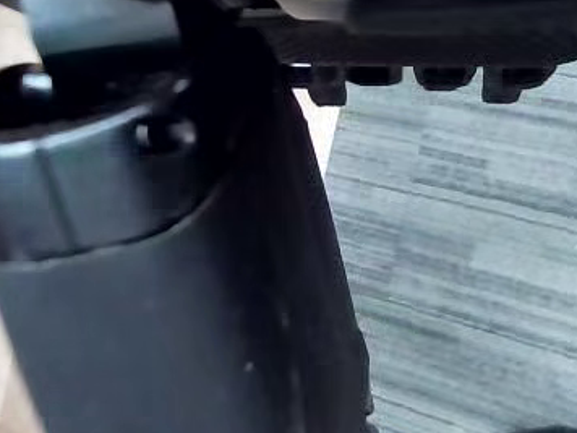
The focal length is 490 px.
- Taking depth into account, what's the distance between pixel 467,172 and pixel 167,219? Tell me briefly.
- Straight-line distance, pixel 467,172 to pixel 167,219: 575 millimetres.
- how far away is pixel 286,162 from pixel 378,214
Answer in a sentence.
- The straight-line distance between pixel 378,214 and pixel 286,162 is 569 millimetres.
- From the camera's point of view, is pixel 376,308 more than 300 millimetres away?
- yes
